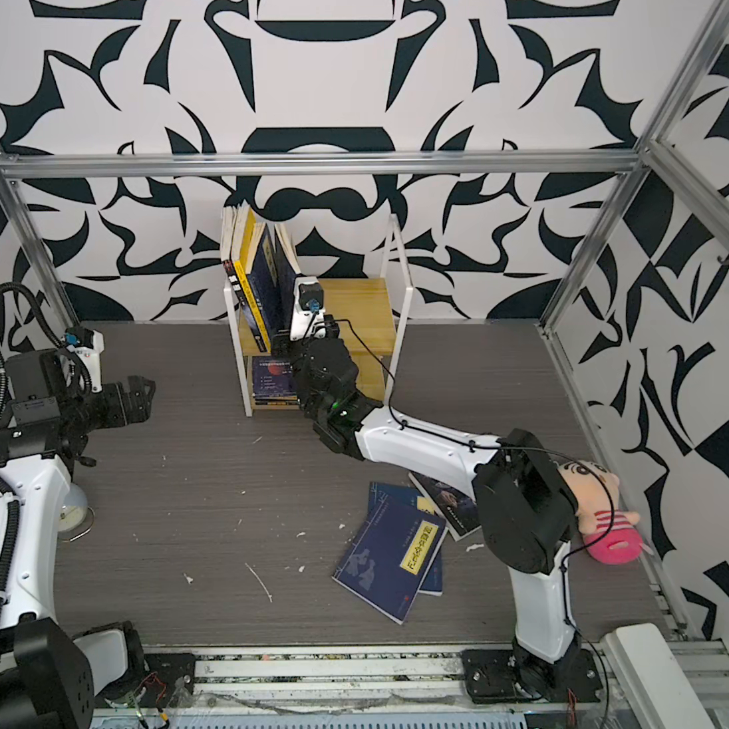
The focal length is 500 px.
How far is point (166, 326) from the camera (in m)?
1.256
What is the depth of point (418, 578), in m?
0.819
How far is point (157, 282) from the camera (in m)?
1.186
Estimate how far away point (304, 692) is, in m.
0.746
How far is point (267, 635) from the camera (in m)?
0.807
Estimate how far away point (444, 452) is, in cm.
57.2
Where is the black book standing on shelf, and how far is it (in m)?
(233, 277), 0.774 m
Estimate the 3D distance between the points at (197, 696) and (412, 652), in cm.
33.2
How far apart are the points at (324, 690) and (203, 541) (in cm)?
30.9
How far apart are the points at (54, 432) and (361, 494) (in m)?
0.582
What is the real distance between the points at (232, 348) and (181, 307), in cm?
41.0
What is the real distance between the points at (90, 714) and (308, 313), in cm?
50.1
